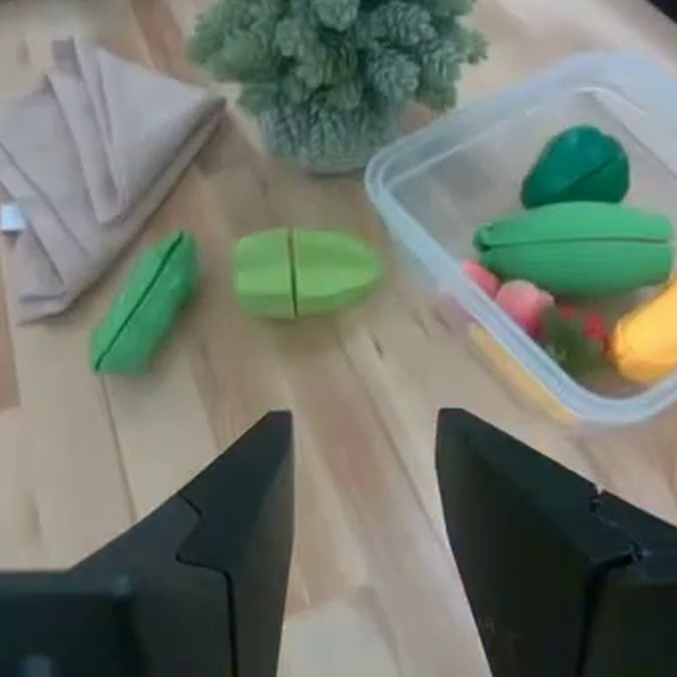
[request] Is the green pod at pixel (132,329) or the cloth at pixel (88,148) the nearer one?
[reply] Comparing how far the green pod at pixel (132,329) and the cloth at pixel (88,148) are from the camera, the nearer is the green pod.
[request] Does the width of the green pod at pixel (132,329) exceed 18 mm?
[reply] yes
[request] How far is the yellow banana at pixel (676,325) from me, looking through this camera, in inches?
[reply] The distance between the lens and the yellow banana at pixel (676,325) is 11.4 in.
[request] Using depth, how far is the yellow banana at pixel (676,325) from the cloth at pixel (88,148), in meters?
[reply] As the crow flies, the yellow banana at pixel (676,325) to the cloth at pixel (88,148) is 0.341 m.
